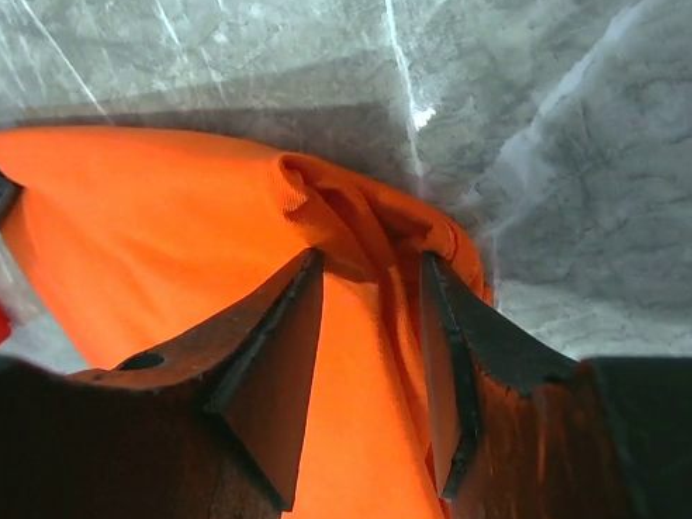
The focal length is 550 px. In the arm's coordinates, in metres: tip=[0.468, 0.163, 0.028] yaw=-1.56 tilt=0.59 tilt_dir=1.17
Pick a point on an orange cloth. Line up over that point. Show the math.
Orange cloth: at (139, 229)
Spot straight below the gripper: (369, 259)
Gap right in the image ≈ -0.093 m
Gap up in the image ≈ -0.025 m (measured parallel to the ground, though from here the point appears above the landing spot)
Image right, in the arm's axes = (cos(yaw), sin(yaw)) = (cos(-1.56), sin(-1.56)) = (0.011, -1.000)
Image up, in the arm's axes = (-sin(yaw), cos(yaw)) = (1.000, 0.011)
Move = gap right · image right + gap up · image up = -0.093 · (0.011, -1.000) + (-0.025) · (1.000, 0.011) = (-0.026, 0.093) m
New position = tip + move = (0.468, 0.163) + (-0.026, 0.093) = (0.442, 0.256) m
Length of the move = √((-0.026)² + 0.093²) = 0.097 m
Lined up to begin with (within 0.02 m)? 0.097 ≥ 0.02, so no
